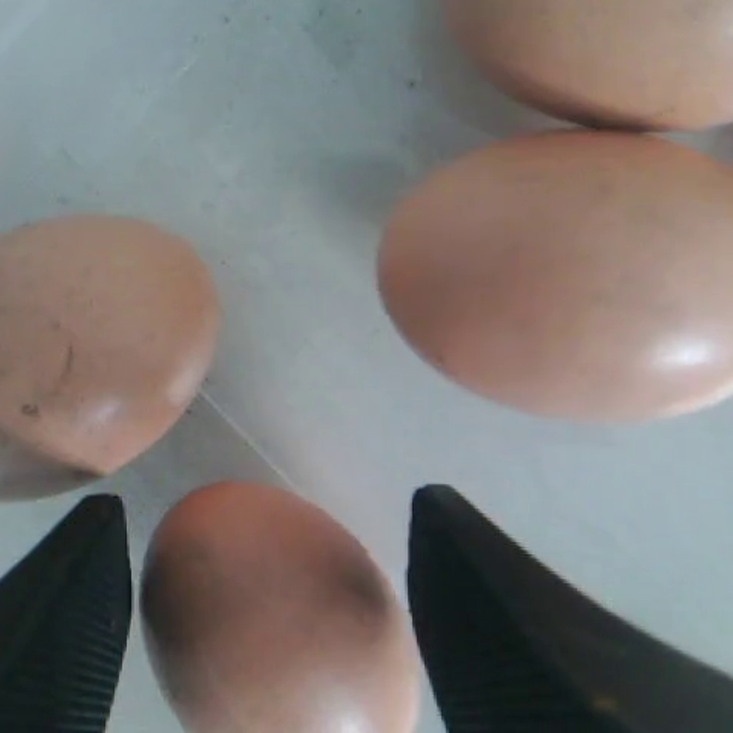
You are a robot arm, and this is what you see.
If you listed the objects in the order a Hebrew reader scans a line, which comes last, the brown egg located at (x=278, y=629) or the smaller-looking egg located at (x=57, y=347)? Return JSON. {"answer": "the smaller-looking egg"}
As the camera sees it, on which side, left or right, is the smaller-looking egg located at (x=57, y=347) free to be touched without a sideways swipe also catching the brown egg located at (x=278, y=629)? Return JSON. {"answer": "left"}
